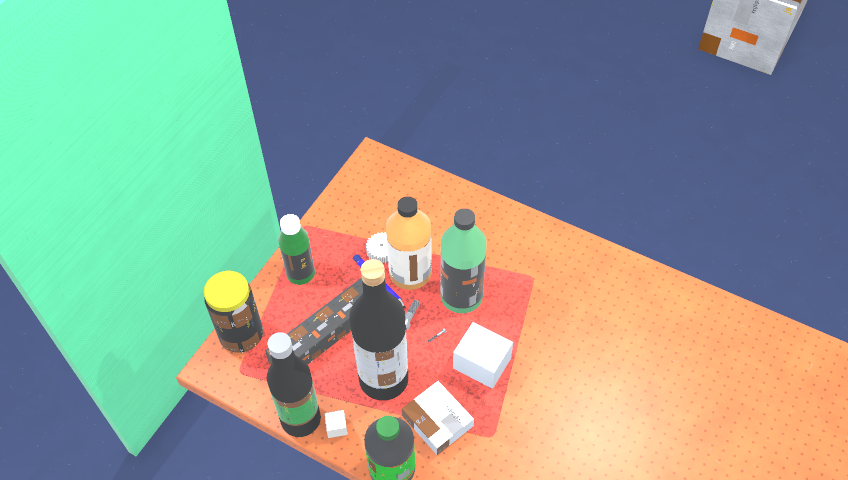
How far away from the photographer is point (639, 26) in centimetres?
278.2

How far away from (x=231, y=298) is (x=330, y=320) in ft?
0.543

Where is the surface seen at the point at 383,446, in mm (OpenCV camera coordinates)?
(-54, 273, 1255)

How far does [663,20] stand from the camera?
2.796 metres

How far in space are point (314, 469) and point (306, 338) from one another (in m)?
0.668

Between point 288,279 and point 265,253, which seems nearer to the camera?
point 288,279

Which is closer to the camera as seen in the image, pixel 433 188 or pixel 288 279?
pixel 288 279

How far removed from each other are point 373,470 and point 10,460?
110.3cm

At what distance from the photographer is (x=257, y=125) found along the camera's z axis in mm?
2577

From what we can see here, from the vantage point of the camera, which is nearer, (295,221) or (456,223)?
(456,223)

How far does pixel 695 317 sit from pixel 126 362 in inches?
42.16

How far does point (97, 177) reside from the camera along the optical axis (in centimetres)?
153.3

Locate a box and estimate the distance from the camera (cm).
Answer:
(482, 355), 140.3 cm

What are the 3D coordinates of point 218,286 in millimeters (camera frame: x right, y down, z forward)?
(-299, 68, 1380)

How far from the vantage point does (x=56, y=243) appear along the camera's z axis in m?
1.508

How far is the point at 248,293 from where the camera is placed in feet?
4.538

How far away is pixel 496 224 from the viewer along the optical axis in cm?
160.8

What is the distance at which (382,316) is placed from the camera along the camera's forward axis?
4.105 ft
